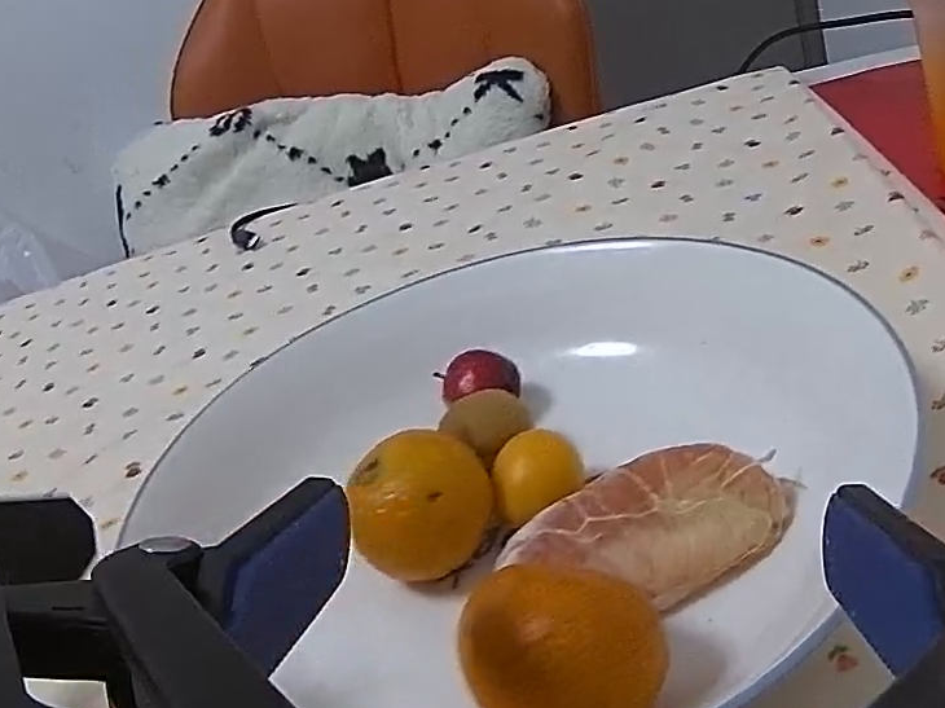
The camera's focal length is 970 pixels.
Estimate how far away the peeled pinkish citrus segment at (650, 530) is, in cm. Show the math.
Actual size ~ 3.6 cm
Opposite edges: (614, 469), (691, 599)
Size in the image = sqrt((691 - 614)**2 + (599 - 469)**2) = 151 px
Depth = focal length * actual size / size in the image = 970 * 3.6 / 151 = 23.1 cm
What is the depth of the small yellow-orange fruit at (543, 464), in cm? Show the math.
Actual size ~ 2.3 cm
Opposite edges: (496, 495), (573, 445)
Size in the image = sqrt((573 - 496)**2 + (495 - 445)**2) = 92 px
Depth = focal length * actual size / size in the image = 970 * 2.3 / 92 = 24.2 cm
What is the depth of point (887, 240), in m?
0.343
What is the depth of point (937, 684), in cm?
6.7
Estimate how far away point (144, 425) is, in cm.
35.9
